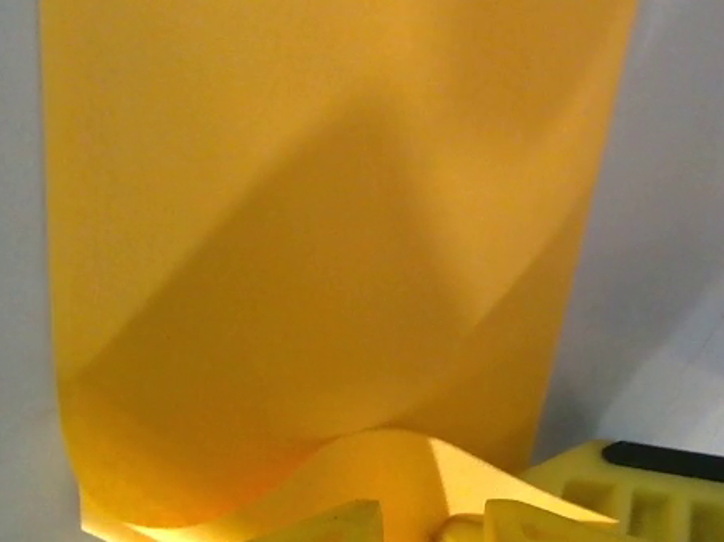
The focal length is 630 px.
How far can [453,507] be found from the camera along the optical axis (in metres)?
0.120

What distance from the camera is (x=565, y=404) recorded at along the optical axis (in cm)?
15.1

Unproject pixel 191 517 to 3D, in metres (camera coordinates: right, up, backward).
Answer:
(-0.026, -0.037, -0.097)

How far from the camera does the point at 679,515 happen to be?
0.115m

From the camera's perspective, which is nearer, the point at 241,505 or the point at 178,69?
the point at 178,69

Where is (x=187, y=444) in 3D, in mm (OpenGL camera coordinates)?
(-25, -25, -93)

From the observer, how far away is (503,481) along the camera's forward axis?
113 mm

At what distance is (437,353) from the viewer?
0.388 ft

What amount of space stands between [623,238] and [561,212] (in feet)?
0.091

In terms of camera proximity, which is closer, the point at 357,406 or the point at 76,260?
the point at 76,260

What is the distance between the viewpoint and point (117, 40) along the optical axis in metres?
0.074

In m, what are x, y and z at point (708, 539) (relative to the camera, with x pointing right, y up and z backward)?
(0.068, -0.053, -0.115)

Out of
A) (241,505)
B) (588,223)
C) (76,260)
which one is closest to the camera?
(76,260)

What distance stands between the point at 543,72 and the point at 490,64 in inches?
0.54

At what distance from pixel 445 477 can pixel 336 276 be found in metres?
0.046

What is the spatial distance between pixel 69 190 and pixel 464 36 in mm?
63

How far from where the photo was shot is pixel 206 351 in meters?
0.091

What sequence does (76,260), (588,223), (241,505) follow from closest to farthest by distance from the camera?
(76,260) → (241,505) → (588,223)

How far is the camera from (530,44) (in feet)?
0.362

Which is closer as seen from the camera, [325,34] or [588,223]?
[325,34]

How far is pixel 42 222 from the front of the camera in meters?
0.075

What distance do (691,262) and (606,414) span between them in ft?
0.161

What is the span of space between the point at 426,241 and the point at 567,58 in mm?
45
